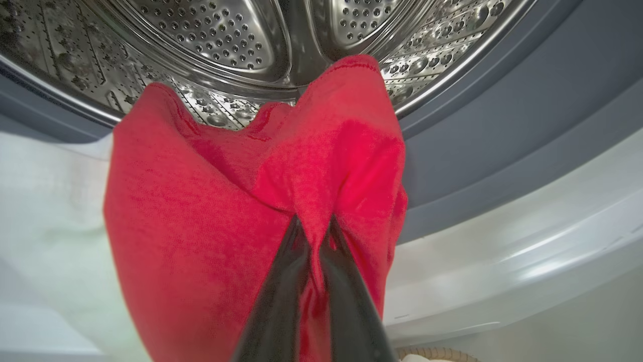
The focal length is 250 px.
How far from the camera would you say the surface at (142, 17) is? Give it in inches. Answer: 13.2 in
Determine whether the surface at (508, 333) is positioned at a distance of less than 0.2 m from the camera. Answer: No
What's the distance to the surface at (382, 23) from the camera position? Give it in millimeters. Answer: 370 mm
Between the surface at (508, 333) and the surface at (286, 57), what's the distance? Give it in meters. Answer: 0.589 m
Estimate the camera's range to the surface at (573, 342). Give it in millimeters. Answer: 374 mm
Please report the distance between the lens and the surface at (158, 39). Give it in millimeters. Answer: 353 mm
